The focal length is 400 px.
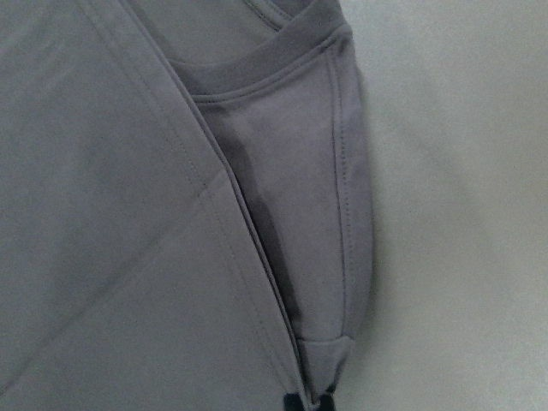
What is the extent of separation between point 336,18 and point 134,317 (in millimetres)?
189

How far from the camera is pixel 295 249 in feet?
0.62

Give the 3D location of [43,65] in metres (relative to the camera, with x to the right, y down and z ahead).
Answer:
(-0.139, -0.083, 0.236)

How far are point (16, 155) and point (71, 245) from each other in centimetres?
6.6

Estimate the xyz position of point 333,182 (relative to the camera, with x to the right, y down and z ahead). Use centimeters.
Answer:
(2.8, -1.0, 18.8)

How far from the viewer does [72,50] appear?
23.2 cm

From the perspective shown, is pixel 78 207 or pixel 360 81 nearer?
pixel 360 81

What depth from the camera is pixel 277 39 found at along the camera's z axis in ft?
0.67

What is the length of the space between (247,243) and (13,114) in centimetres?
16.9

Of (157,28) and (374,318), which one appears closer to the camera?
(374,318)

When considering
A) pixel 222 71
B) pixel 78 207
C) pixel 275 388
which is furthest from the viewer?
pixel 78 207

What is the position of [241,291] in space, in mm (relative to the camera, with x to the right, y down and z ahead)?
(-16, 43, 195)

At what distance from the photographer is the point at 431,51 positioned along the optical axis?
0.20 m

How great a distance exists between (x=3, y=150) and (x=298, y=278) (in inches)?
7.80

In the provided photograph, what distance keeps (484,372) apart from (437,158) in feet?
0.35

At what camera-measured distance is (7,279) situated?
9.43 inches

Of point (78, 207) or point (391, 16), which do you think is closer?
point (391, 16)

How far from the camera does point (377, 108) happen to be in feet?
0.66

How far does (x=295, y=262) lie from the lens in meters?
0.19

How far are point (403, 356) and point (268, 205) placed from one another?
0.333ft

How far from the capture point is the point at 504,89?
190 millimetres

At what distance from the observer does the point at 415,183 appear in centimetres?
19.7

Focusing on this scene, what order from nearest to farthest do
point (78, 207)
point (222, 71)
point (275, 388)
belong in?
point (275, 388)
point (222, 71)
point (78, 207)
